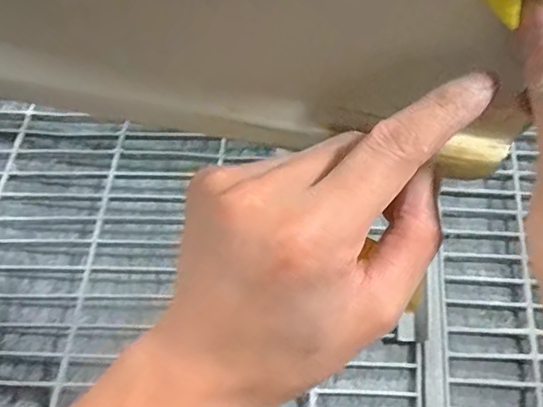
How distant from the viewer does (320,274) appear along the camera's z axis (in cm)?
16.2

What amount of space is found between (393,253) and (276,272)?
0.049m

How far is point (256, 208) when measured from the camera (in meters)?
0.163

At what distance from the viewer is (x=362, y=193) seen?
6.32 inches

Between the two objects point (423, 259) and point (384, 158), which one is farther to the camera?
point (423, 259)

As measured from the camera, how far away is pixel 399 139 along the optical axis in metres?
0.163

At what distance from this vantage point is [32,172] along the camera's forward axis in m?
1.052

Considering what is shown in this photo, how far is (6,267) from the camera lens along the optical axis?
988mm

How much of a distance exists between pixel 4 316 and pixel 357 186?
0.960 metres

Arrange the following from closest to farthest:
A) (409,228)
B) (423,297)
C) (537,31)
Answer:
(537,31), (409,228), (423,297)

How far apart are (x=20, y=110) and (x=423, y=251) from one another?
41.55 inches

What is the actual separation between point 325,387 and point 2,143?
74.8 centimetres

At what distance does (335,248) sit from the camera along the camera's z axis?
0.160 meters

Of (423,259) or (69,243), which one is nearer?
(423,259)

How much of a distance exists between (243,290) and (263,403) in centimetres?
5.2

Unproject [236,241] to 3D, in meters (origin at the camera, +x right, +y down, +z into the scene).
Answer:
(-0.010, 0.011, 0.166)

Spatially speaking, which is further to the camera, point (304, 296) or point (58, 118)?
point (58, 118)

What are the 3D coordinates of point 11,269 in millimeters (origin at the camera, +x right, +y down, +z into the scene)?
(-436, 111, 992)

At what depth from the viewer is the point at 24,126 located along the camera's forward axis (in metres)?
1.075

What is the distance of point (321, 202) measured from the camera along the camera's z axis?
0.519 feet

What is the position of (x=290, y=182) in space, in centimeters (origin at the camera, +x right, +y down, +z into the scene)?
(0.6, -0.7, 16.9)

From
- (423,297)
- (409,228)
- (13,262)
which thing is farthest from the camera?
(13,262)

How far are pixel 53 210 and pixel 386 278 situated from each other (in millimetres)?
961
